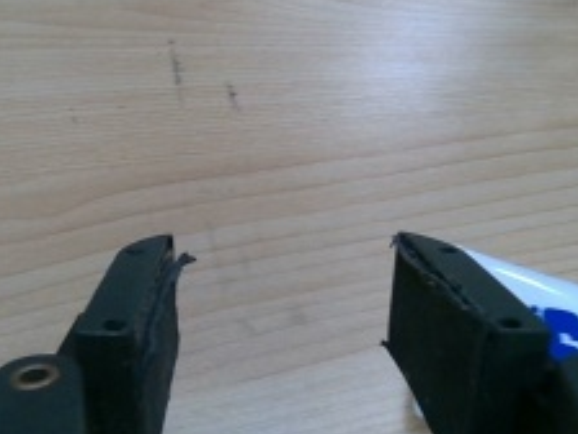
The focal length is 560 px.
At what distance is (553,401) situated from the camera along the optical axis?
2.83 inches

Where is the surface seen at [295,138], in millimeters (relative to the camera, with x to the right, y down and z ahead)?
(2, -30, 222)

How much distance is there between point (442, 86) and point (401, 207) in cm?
7.5

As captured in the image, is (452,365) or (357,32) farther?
(357,32)

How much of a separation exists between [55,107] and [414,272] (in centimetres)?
16.9

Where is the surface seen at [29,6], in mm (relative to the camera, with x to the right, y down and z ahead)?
(-117, -95, 246)

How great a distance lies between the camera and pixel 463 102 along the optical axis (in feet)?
0.821

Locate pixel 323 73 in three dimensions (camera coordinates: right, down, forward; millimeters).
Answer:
(14, -61, 248)

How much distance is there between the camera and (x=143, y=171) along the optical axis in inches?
7.84

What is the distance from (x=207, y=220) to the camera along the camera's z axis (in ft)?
0.627

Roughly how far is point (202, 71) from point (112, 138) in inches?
2.09

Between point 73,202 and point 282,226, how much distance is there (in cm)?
7.2

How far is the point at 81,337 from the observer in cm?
6.9

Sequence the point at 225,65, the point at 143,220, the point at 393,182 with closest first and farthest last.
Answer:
the point at 143,220
the point at 393,182
the point at 225,65

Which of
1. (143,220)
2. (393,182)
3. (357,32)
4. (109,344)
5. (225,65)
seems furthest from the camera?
(357,32)

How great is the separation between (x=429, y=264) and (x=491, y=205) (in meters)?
0.134

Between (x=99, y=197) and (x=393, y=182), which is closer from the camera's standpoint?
(x=99, y=197)

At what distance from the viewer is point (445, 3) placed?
29.5 cm

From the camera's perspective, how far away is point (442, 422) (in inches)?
3.40

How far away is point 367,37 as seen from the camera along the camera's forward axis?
0.268m

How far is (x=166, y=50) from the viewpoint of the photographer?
242mm

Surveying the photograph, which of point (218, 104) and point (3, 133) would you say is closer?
point (3, 133)

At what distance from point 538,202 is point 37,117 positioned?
0.630 ft
